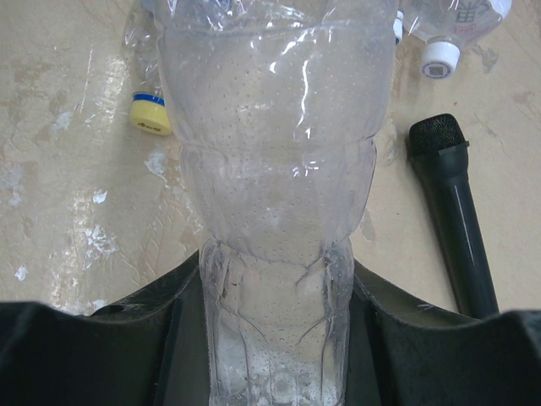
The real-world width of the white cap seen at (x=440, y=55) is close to 0.029 metres.
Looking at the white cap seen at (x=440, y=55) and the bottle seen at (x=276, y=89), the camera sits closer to the bottle.
